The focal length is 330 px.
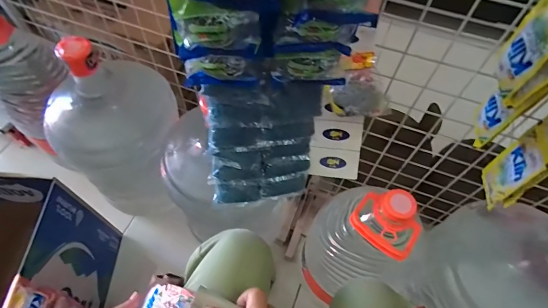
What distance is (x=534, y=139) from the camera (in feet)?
1.476

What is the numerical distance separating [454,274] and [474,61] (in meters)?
0.356

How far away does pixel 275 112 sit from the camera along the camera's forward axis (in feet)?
1.552

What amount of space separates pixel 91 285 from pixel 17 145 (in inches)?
24.77

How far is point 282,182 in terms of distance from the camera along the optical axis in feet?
1.958

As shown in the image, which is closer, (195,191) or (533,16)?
(533,16)

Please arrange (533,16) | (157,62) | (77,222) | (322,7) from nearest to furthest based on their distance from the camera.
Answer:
(322,7) < (533,16) < (77,222) < (157,62)

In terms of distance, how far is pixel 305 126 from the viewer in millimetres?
518

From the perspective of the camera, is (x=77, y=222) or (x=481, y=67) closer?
(x=481, y=67)

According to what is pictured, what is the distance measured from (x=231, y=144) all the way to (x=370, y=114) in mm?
234

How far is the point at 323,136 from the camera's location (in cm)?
64.2

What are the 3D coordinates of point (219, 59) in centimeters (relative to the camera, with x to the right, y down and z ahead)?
(-6.1, -10.6, 36.8)

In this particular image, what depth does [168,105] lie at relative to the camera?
76.4 centimetres

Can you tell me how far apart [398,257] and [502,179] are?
0.198 metres

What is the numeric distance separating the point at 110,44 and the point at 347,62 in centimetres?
63.4

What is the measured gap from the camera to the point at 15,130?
1042 millimetres

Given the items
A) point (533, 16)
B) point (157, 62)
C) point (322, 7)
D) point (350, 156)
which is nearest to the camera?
point (322, 7)

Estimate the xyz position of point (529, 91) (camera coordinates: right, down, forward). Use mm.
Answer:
(272, -67, 357)

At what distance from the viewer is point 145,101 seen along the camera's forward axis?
73.1 centimetres

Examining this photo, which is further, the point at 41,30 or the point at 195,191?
the point at 41,30

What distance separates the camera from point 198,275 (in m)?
0.448

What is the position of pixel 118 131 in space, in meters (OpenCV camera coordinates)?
(-0.347, -0.050, 0.732)

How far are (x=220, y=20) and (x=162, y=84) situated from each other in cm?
46.8
